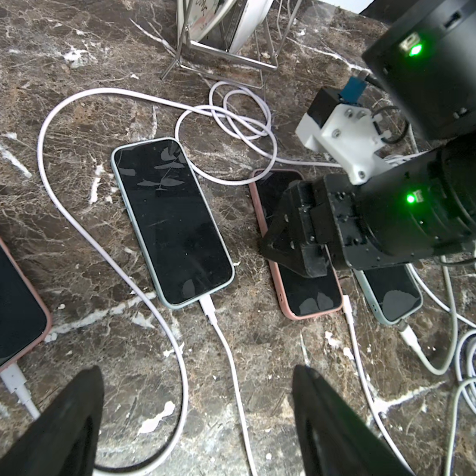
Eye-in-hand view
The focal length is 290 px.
Sighting down the gripper, is the mint-cased phone at pixel (x=170, y=220) within 2 centimeters of that line? Answer: nope
